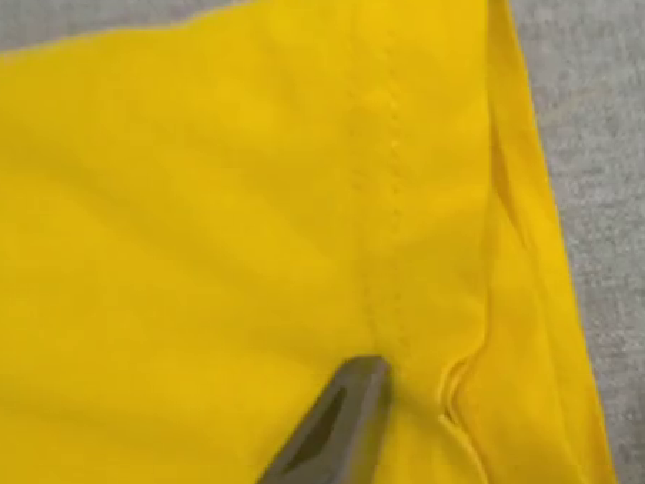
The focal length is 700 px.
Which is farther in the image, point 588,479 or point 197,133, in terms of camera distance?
point 197,133

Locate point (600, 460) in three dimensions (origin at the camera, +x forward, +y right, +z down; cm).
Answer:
(8.8, 3.7, 2.9)

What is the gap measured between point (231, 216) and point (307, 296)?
0.02 metres

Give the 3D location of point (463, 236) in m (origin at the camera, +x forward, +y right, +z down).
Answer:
(0.099, 0.020, -0.001)

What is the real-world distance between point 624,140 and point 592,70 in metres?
0.01

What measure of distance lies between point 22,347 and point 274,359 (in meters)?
0.04

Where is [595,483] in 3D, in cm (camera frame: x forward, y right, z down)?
(8.8, 3.6, 3.2)

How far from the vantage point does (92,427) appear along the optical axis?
11.3cm

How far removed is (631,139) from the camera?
0.313 ft

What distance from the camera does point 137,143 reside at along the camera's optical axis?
118 millimetres

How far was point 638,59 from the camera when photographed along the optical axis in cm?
9.8

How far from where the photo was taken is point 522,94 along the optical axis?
0.331 ft

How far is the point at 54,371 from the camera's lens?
116 millimetres

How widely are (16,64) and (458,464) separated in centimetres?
9.3

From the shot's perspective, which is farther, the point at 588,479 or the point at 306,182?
the point at 306,182

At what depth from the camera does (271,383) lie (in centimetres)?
10.6

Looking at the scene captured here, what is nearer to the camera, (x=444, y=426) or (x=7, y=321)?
(x=444, y=426)

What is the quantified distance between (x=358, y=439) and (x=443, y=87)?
0.05 m

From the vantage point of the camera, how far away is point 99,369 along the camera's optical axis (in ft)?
0.37

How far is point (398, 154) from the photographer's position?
0.10m

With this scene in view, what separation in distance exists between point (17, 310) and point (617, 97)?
95mm
